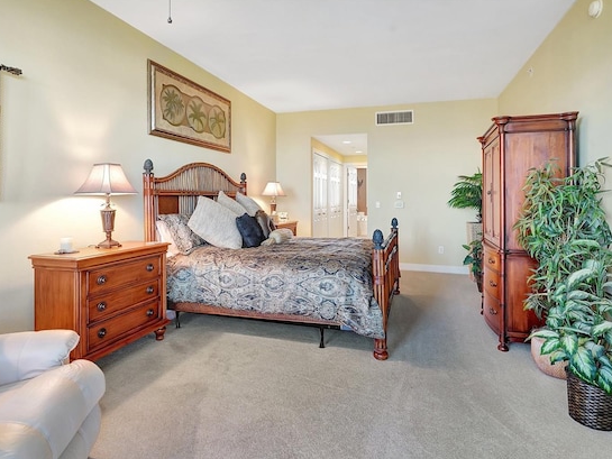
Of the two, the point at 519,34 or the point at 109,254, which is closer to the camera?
the point at 109,254

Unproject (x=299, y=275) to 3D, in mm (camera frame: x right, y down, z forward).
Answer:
(-55, 371, 2924)

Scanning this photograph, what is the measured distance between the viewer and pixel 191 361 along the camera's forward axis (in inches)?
105

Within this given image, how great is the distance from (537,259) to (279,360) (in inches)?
83.7

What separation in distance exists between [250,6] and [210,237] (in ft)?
6.78

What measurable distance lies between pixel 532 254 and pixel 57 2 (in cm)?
396

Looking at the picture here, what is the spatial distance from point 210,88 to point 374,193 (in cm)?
318

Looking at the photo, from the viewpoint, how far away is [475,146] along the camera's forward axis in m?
5.81

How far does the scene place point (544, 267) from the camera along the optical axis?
2.56 m

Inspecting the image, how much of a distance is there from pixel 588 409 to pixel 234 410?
1.86 m

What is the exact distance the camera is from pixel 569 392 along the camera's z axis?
1.99 meters

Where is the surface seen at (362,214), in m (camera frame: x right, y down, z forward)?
(1.80, -0.47, 11.74)

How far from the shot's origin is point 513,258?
293 centimetres

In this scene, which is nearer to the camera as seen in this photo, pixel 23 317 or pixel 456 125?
pixel 23 317

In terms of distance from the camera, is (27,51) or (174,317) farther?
(174,317)

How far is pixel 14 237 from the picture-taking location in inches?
95.3

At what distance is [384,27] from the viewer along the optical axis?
3382 millimetres

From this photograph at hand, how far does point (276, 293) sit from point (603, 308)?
6.84 ft

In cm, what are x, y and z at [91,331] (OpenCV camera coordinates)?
(-141, 67, 237)

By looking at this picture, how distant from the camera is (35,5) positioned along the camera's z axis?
2.54 m

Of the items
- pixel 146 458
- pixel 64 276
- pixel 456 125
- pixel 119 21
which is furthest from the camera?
pixel 456 125

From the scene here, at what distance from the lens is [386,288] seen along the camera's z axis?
10.0 feet

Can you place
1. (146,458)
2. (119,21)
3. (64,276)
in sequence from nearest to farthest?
1. (146,458)
2. (64,276)
3. (119,21)
